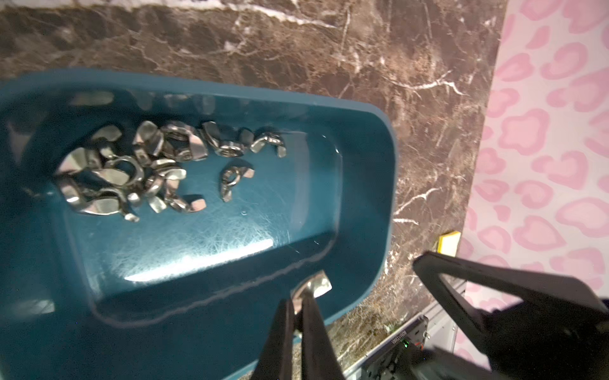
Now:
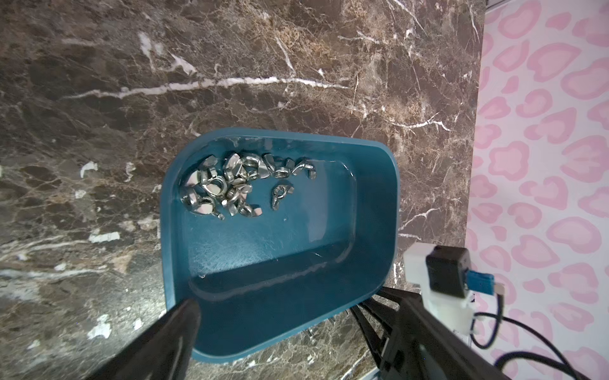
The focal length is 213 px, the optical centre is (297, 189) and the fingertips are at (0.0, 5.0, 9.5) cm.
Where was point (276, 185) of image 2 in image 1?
[226, 167]
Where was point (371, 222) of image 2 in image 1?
[361, 208]
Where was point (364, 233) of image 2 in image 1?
[351, 222]
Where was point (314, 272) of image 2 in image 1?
[285, 274]
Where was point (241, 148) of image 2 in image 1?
[157, 111]
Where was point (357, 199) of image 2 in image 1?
[342, 182]
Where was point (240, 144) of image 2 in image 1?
[156, 106]
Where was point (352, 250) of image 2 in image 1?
[336, 244]
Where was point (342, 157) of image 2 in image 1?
[323, 127]
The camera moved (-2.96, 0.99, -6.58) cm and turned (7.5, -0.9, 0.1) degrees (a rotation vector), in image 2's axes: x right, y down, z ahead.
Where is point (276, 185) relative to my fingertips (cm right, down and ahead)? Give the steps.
Match in image 1: (226, 167)
Lens distortion: small
Without the rotation = (226, 167) rotated by (-7.5, 0.9, -0.1) degrees = (230, 195)
Parallax in x = 230 - 276 = -46 px
Pixels from centre = 230 - 297 = -67 px
Depth = (focal length × move right - pixels from centre × move ahead) / parallax = (213 × (-2.96) - (-67) × (-6.58)) / (-46) = (-630.48 - 440.86) / (-46) = -1071.34 / (-46) = 23.3 cm
Right of the camera = (x - centre x) × depth / focal length = (276 - 297) × 23.3 / 213 = -2.3 cm
Down from the camera = (y - centre y) × depth / focal length = (185 - 189) × 23.3 / 213 = -0.4 cm
Offset = (right, down, depth) - fingertips = (-2.3, -0.4, 23.3) - (0.0, 5.0, 9.5) = (-2.3, -5.4, 13.8) cm
Between the fingers? no
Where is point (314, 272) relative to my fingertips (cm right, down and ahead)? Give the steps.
Match in image 1: (285, 274)
Lens distortion: small
Without the rotation = (285, 274) rotated by (-7.5, 0.9, -0.1) degrees = (288, 308)
Parallax in y = 308 - 272 = 36 px
Pixels from centre = 308 - 189 = 119 px
Depth = (focal length × move down - pixels from centre × move ahead) / parallax = (213 × 0.99 - 119 × (-6.58)) / 36 = (210.87 - (-783.02)) / 36 = 993.89 / 36 = 27.6 cm
Right of the camera ≈ 2.2 cm
Down from the camera ≈ 10.0 cm
Offset = (right, down, depth) - fingertips = (2.2, 10.0, 27.6) - (0.0, 5.0, 9.5) = (2.2, 5.0, 18.1) cm
Between the fingers? no
